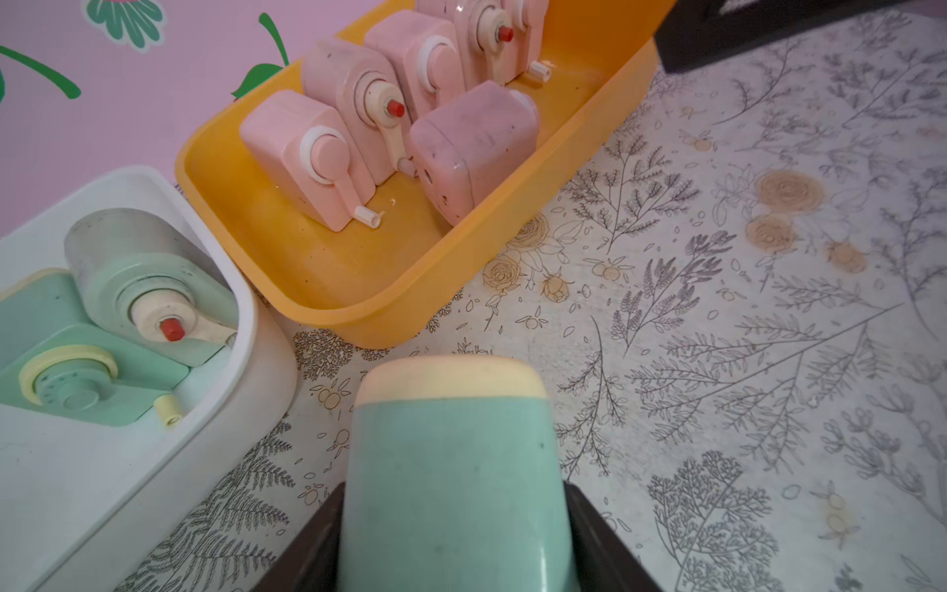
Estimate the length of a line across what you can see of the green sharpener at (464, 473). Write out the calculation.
True size ≈ 4.8 cm
Edges: (347, 473), (560, 473)
Size in pixels = 560 - 347 = 213 px
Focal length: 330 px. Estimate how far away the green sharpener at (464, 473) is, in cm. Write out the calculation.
Depth = focal length × true size / size in pixels = 330 × 4.8 / 213 = 7.4 cm
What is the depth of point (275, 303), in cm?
16.3
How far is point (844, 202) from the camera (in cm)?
20.7
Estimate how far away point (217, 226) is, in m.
0.198
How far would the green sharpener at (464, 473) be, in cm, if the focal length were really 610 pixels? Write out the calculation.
Depth = focal length × true size / size in pixels = 610 × 4.8 / 213 = 13.7 cm
